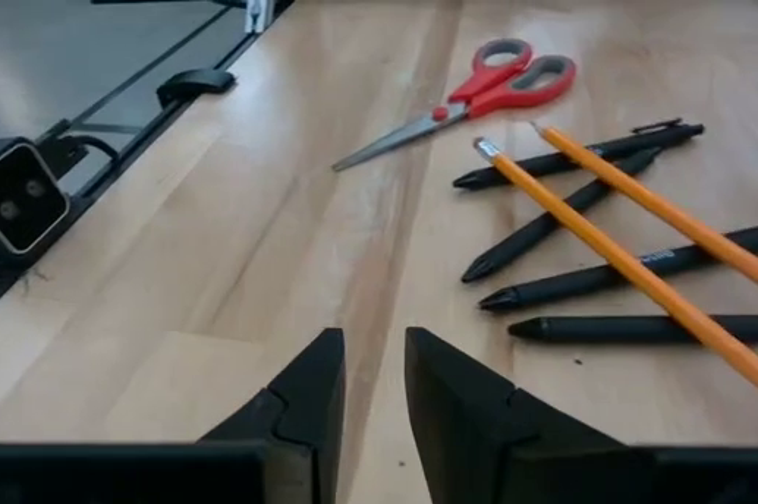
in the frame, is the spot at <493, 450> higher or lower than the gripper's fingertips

lower

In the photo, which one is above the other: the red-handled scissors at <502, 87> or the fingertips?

the red-handled scissors at <502, 87>

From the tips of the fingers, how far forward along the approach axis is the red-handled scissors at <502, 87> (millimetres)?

about 234 millimetres

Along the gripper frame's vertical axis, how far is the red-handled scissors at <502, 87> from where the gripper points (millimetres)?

up: 57 millimetres

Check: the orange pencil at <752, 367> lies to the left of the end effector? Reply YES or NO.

NO

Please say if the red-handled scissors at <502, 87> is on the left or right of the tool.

right

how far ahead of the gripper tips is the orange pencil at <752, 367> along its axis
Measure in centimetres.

about 2.9 centimetres

